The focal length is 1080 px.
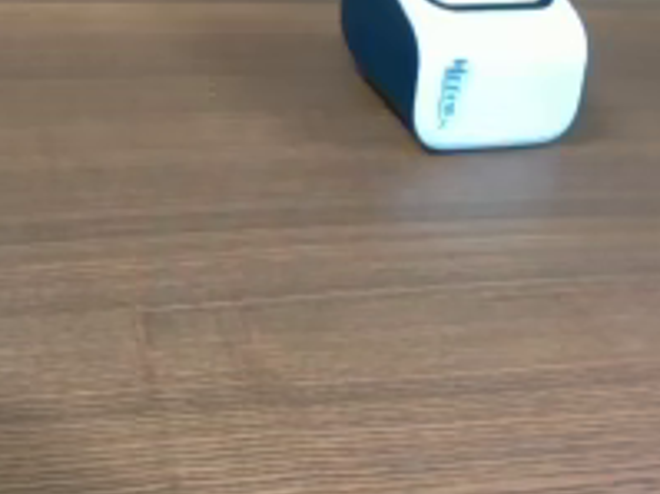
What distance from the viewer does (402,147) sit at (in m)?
0.53

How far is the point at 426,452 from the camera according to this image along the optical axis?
0.36 meters

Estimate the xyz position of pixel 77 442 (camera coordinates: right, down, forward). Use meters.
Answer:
(-0.079, 0.061, 0.337)

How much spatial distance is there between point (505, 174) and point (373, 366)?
0.531 feet

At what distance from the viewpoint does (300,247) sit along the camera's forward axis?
0.44 meters

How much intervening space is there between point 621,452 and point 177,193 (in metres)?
0.20

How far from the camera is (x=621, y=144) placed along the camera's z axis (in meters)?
0.56

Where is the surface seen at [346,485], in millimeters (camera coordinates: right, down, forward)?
(3, 72, 346)

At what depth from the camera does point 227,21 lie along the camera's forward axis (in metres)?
0.61

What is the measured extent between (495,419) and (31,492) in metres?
0.16

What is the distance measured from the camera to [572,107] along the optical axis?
1.773ft

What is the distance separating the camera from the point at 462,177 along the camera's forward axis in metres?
0.51

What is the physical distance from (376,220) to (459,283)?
0.156ft

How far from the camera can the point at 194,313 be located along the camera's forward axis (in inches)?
15.70

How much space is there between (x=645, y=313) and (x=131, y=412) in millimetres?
210

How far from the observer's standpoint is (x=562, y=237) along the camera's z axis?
48.5cm

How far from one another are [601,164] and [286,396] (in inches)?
9.51

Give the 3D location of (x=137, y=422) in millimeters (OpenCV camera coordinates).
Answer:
(-62, 56, 349)
